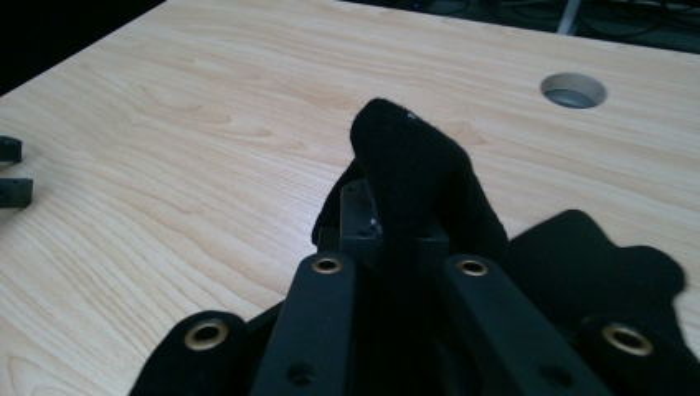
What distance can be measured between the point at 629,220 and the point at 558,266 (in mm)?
73

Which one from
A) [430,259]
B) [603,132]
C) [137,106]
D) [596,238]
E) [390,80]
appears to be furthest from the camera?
[137,106]

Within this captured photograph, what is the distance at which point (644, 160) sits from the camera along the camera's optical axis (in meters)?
0.24

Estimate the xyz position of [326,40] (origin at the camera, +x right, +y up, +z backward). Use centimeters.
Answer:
(-2.6, 17.4, -39.5)

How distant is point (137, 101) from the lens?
0.37 metres

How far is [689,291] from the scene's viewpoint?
0.19 m

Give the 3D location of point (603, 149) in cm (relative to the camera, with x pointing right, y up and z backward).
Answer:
(18.1, 3.4, -25.3)

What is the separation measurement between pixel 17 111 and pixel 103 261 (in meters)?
0.27

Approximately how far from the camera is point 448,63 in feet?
1.12

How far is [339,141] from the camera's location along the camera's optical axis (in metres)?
0.29

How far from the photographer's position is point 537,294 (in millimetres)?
177

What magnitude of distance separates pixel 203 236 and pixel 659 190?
0.989 ft

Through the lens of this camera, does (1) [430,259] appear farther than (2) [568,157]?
No

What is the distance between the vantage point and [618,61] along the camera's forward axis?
0.31 meters

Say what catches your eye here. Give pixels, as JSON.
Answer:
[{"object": "cloth", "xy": [413, 177]}]

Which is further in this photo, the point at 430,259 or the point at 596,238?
the point at 596,238

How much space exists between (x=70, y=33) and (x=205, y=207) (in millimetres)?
482

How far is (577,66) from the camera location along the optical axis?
31.5cm
